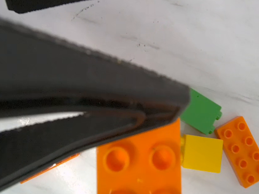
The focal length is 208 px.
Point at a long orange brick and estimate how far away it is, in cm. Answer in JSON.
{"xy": [243, 151], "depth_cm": 21.6}
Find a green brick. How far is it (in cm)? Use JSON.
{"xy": [201, 114], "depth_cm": 21.3}
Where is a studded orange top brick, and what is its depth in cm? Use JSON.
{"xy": [139, 182], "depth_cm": 7.7}
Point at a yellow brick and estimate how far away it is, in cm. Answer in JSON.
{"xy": [202, 153], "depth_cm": 21.1}
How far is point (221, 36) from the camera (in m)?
0.235
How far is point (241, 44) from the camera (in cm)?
23.5
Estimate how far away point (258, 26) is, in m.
0.237
